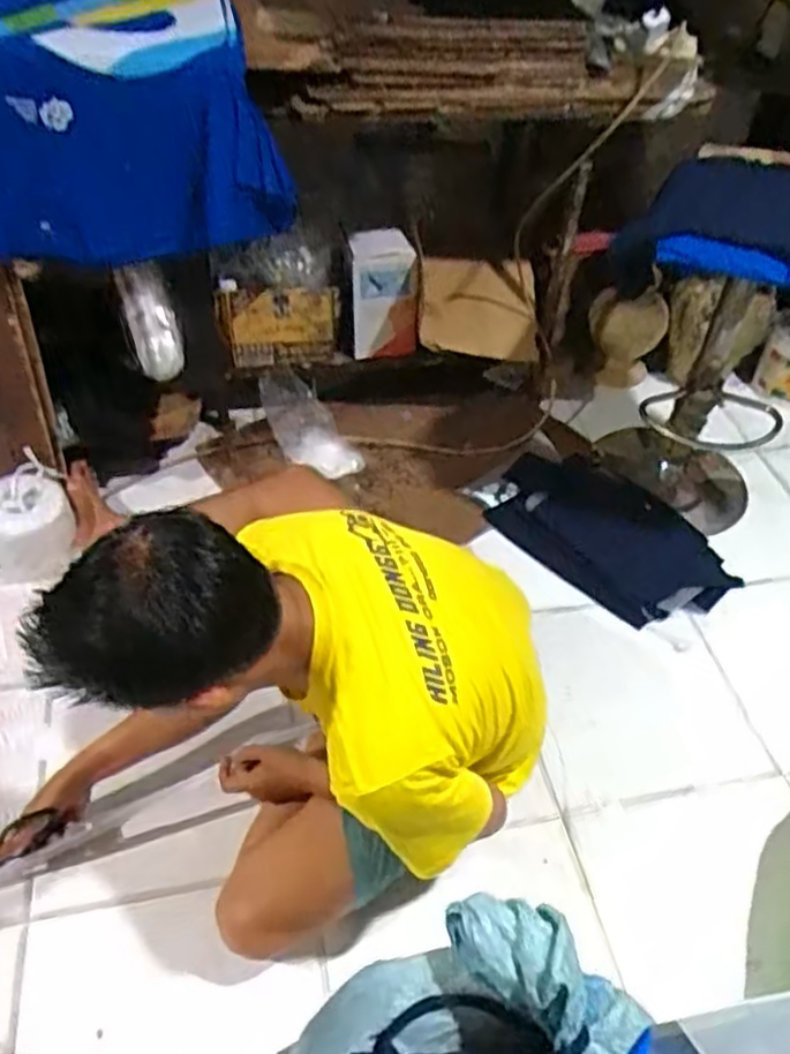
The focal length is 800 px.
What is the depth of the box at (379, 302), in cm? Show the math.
Edge pixels: (381, 229), (386, 357)
True size: about 28.3 cm
Size in the image = sqrt((386 - 381)^2 + (357 - 229)^2) = 128 px
Distance = focal length * true size / size in the image = 800 * 28.3 / 128 = 176.9 cm
